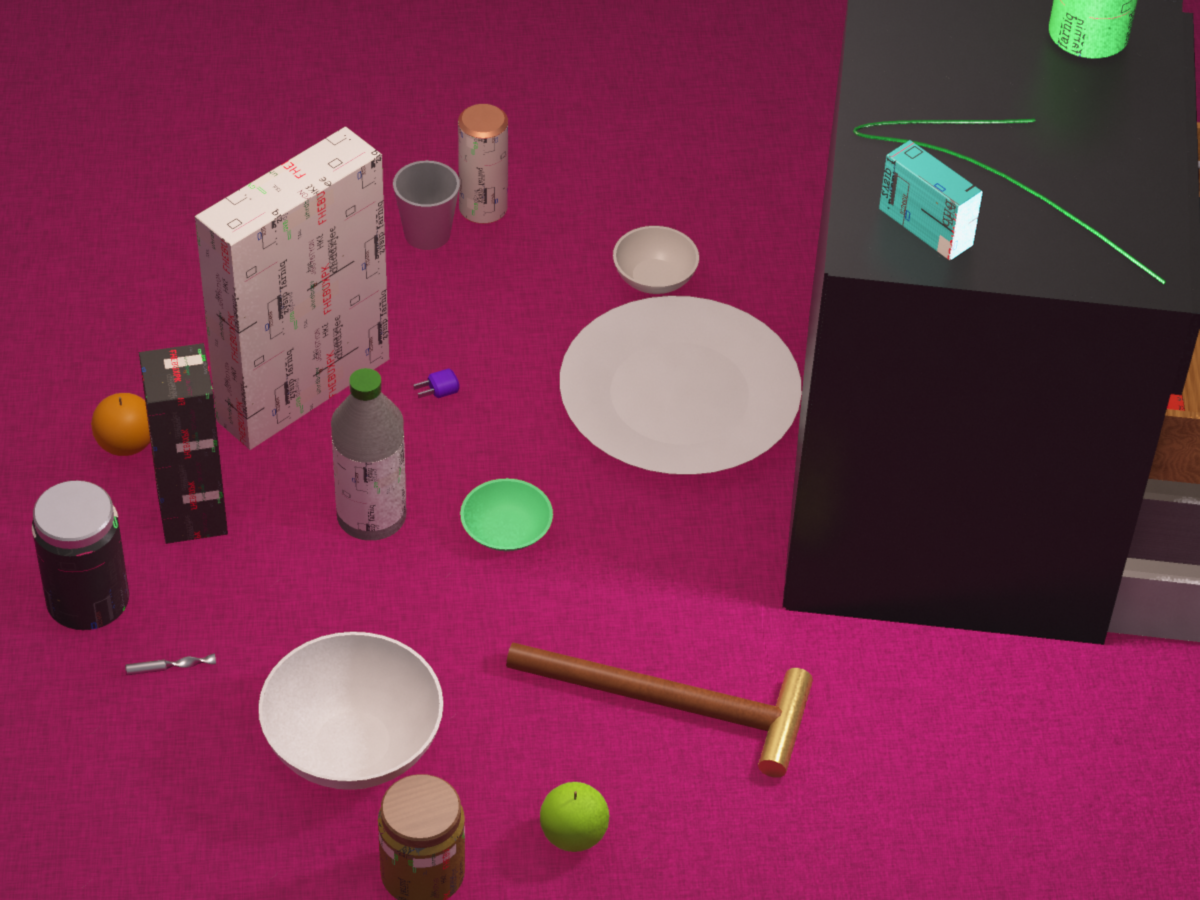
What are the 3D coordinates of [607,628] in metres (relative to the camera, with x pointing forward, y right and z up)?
(2.758, 0.007, -0.172)

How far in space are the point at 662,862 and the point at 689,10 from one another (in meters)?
1.19

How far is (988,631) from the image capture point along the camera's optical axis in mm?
2767

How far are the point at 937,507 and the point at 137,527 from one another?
78.9 cm

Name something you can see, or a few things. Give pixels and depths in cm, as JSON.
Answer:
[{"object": "box", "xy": [184, 442], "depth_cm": 270.6}, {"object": "bowl", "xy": [506, 514], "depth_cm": 284.3}]

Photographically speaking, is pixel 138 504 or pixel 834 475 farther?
pixel 138 504

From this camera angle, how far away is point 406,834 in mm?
2468

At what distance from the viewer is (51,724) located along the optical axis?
8.739 feet

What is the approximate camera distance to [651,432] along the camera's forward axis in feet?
9.58

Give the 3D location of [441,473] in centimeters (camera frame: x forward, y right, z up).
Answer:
(288.1, -16.0, -2.4)

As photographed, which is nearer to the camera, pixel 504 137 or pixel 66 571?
pixel 66 571

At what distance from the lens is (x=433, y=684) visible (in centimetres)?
264.0

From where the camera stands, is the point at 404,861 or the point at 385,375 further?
the point at 385,375

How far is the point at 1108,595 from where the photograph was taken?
8.878ft

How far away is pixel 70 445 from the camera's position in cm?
289.1

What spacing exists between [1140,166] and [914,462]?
33.2 cm

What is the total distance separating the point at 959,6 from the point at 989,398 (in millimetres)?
398

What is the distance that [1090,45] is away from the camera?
102.84 inches
